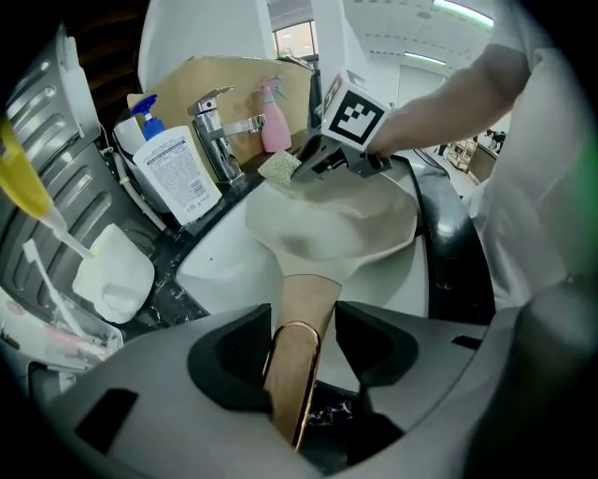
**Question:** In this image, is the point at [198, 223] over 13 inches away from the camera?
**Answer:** No

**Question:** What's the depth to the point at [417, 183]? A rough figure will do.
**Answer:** 8 inches

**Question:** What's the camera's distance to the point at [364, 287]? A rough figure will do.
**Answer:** 5 inches

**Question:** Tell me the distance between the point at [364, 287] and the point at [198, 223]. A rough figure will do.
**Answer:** 10 inches

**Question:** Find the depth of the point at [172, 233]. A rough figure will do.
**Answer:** 8 inches

